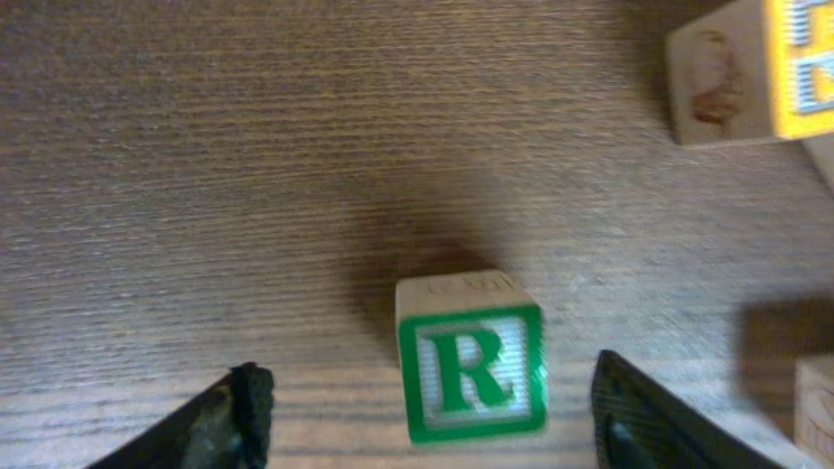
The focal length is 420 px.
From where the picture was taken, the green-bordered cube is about 8.7 cm away.
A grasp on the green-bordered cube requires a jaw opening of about 3.0 cm.
